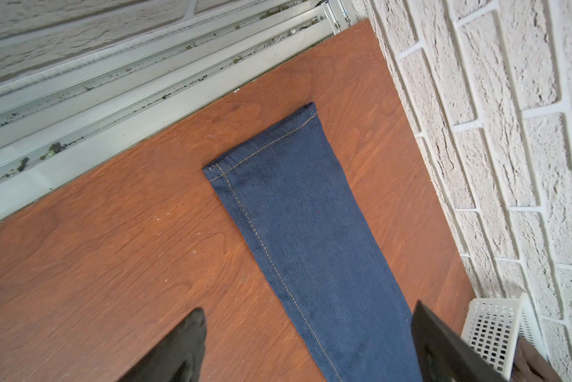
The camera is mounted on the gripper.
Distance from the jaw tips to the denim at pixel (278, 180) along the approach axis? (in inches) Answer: approximately 7.3 in
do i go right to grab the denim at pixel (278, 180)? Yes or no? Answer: no
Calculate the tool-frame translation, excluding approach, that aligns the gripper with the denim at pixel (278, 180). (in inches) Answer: left 1.3 in / down 1.1 in
